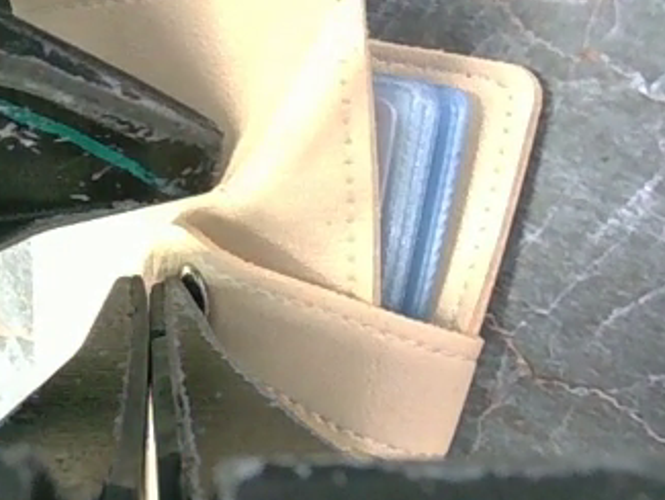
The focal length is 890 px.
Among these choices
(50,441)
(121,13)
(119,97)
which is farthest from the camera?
(121,13)

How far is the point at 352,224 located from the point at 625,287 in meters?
0.039

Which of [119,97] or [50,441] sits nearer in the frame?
[50,441]

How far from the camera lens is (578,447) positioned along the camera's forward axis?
144 millimetres

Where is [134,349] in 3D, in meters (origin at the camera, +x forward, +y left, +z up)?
(0.107, 0.024, -0.012)

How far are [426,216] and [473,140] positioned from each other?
0.52 inches

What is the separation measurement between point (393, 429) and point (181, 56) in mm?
66

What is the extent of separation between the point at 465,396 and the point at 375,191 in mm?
38

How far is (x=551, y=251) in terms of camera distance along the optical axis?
0.460 feet

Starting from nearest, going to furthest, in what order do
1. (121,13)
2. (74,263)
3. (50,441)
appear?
(50,441)
(121,13)
(74,263)

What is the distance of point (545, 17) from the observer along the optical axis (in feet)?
0.443

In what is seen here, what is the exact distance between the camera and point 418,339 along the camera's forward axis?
139 millimetres

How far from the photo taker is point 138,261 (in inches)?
6.09

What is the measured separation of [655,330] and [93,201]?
83mm

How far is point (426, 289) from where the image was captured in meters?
0.141

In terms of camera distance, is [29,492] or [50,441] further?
[50,441]

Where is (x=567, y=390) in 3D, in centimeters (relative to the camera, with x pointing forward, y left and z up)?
(14.3, -3.4, -2.1)

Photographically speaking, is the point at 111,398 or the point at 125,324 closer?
the point at 111,398

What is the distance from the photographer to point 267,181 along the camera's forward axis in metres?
0.137

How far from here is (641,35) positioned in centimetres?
13.1

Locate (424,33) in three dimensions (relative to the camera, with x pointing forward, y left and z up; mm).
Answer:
(142, -14, 34)

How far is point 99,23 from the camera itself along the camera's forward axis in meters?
0.135
